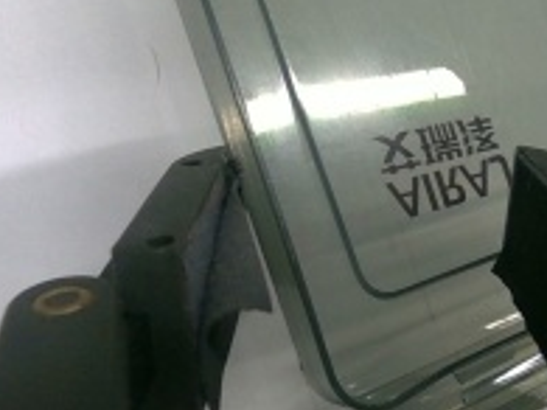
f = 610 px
Which object has the greater depth, point (51,315) or point (116,150)?
Answer: point (116,150)
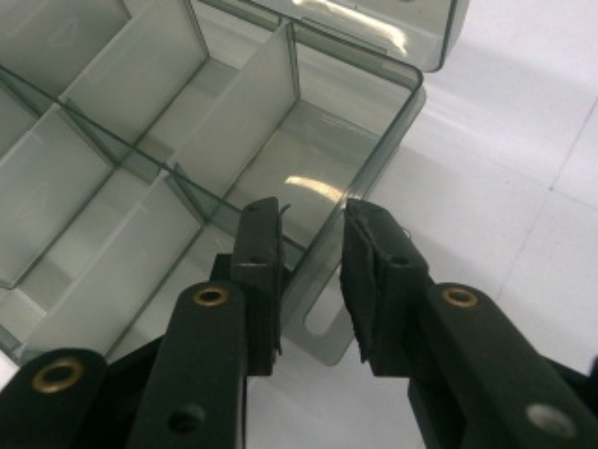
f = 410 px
Which object has the greater depth, point (387,307) or point (113,139)?
Answer: point (113,139)
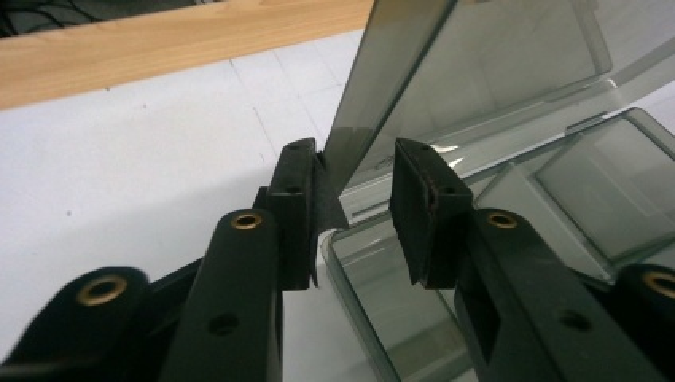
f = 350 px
Which object has the greater depth, point (261,59) or point (105,132)?
Answer: point (261,59)
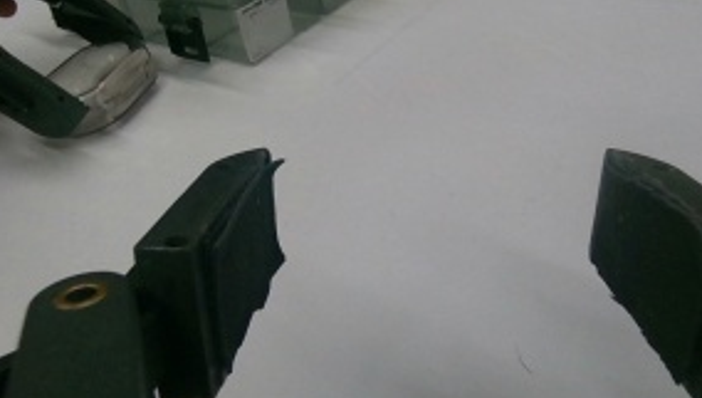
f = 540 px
Which object has the greater depth, point (65,265) or point (344,379)?
Answer: point (65,265)
